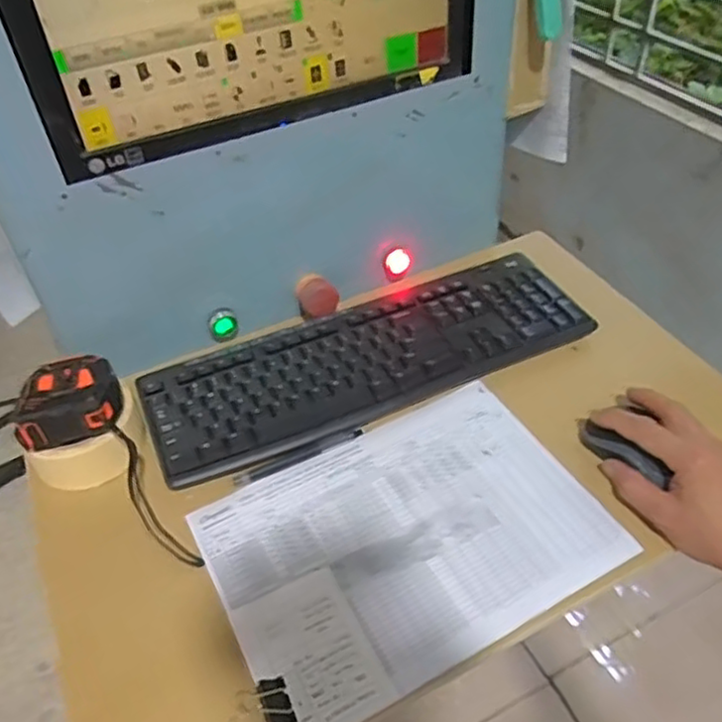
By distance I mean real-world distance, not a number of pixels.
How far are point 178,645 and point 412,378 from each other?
0.290m

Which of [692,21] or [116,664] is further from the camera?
[692,21]

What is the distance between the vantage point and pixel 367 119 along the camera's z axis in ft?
2.033

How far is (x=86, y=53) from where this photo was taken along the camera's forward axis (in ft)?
1.625

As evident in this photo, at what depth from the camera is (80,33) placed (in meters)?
0.487

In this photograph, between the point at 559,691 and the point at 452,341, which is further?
the point at 559,691

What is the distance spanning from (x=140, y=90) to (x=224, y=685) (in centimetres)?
44.0

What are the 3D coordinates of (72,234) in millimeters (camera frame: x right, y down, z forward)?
(-239, -105, 569)

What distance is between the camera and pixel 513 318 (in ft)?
2.217

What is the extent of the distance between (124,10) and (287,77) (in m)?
0.135

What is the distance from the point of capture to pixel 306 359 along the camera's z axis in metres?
0.649

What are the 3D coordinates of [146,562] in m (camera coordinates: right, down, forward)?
(-0.164, 0.154, 0.523)

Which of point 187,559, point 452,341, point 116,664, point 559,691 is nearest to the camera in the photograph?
point 116,664

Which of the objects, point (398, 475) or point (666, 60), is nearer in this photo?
point (398, 475)

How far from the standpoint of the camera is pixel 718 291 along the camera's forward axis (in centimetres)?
158.8

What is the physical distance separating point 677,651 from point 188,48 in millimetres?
1441

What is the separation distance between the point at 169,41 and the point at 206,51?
0.030 m

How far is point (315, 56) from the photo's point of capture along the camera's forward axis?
1.867ft

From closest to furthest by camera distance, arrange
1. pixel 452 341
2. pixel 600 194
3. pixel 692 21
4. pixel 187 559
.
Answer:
pixel 187 559 → pixel 452 341 → pixel 600 194 → pixel 692 21

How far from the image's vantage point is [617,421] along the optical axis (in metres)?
0.554

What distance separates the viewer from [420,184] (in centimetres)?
69.3

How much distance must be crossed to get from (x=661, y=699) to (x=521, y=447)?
1111 mm

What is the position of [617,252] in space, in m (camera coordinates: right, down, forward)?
(0.650, -0.275, 1.738)
